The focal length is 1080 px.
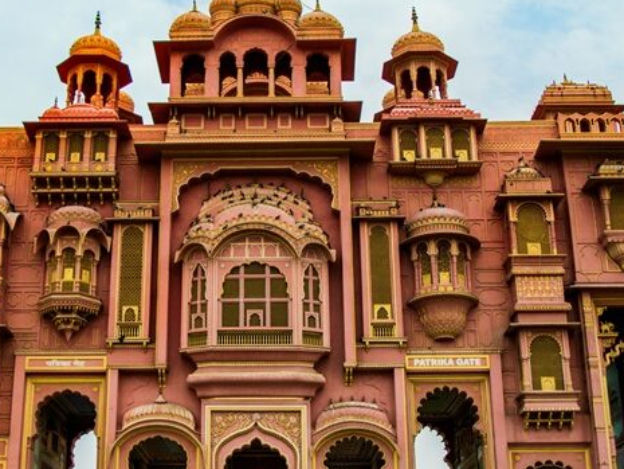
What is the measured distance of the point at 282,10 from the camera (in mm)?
31739

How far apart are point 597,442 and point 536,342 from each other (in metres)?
2.63

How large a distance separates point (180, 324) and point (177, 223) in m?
2.64

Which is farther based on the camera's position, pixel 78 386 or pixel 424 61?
pixel 424 61

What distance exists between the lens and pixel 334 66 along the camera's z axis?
28937 mm

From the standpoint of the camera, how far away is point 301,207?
88.3 ft

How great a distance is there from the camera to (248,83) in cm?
3240

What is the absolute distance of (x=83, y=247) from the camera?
2601 centimetres

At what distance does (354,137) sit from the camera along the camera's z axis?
92.3ft

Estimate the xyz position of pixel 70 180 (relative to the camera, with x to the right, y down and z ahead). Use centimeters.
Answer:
(-607, -135, 2693)

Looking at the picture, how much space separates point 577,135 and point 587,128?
26.0 inches

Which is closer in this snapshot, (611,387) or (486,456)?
(486,456)

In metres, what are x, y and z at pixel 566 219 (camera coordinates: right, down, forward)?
(6.33, -0.37, 27.38)

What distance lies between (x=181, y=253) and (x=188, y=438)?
443 centimetres

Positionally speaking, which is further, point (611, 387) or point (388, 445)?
point (611, 387)

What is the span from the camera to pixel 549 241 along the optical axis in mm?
26803

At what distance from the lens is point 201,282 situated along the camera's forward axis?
25751 mm

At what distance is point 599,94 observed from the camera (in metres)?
29.2

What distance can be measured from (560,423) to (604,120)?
318 inches

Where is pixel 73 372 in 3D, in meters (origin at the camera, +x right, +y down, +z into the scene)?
(-5.64, 3.27, 25.29)

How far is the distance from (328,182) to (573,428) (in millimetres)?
8233
